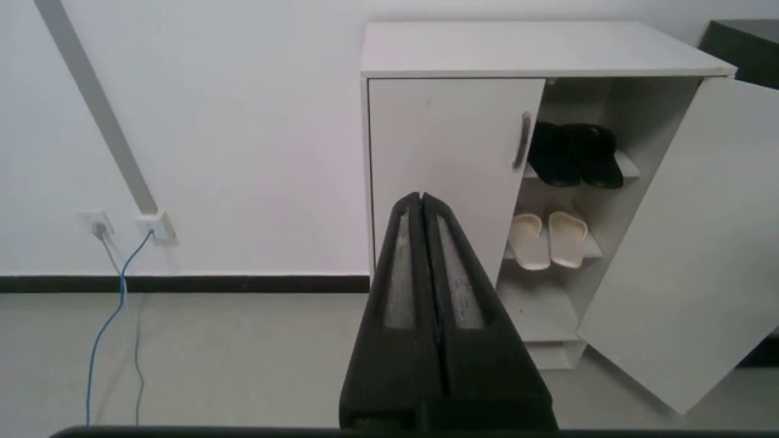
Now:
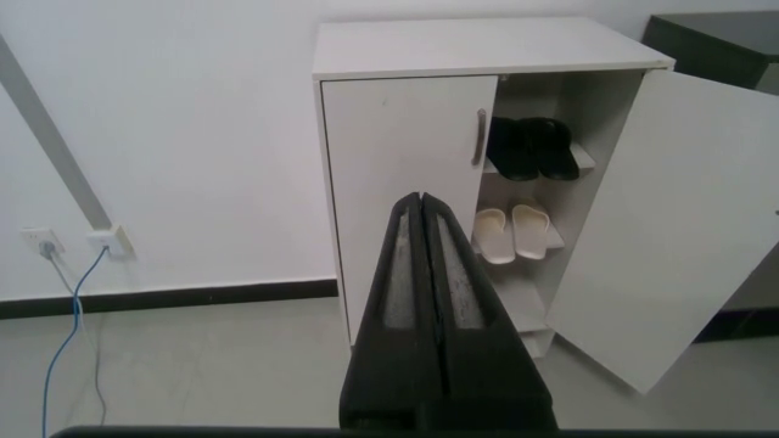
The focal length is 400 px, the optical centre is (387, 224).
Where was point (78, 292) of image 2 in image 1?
[124, 272]
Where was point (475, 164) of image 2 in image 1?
[515, 168]
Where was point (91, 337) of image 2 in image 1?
[133, 316]
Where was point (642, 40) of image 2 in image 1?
[700, 46]
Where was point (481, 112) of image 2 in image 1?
[525, 115]
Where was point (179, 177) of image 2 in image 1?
[223, 167]
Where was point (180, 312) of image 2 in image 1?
[216, 297]
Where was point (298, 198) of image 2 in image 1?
[335, 194]
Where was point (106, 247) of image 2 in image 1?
[151, 231]
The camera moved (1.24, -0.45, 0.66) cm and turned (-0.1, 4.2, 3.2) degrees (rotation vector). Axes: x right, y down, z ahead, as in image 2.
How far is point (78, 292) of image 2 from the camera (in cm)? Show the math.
Same point in image 1: (124, 272)
Lens distortion: small
With the camera's turn undone = (124, 272) rotated by (0.1, -4.2, -3.2) degrees = (83, 290)
Parallax in x = 83 − 78 = 5 px, too small to triangulate
Depth ≈ 122.1 cm
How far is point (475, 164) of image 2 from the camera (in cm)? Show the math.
Same point in image 1: (515, 168)
Lens distortion: small
With the camera's turn undone = (515, 168) rotated by (0.1, -4.2, -3.2) degrees = (480, 162)
Parallax in x = 480 − 475 = 5 px, too small to triangulate
Depth ≈ 69.7 cm
